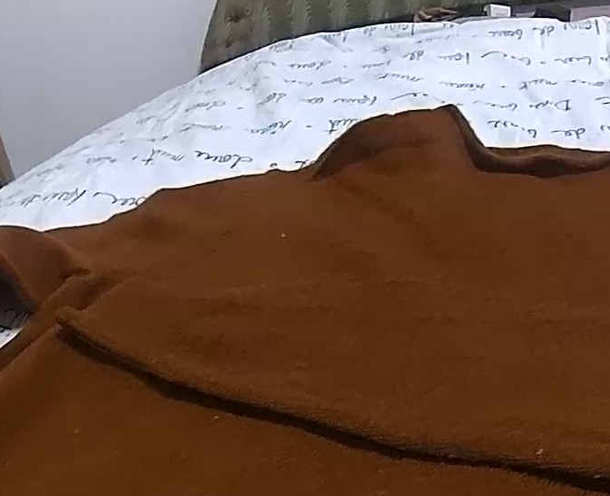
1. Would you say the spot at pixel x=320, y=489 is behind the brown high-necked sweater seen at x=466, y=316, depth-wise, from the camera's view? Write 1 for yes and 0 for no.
0
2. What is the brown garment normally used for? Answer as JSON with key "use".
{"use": "keeping the upper body warm"}
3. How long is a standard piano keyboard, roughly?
About 1.2 metres
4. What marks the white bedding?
Dark cursive handwriting
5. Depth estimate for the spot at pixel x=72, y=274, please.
361 millimetres.
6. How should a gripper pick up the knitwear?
Pinch a raised fold gently
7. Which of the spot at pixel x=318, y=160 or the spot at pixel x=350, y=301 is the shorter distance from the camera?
The spot at pixel x=350, y=301.
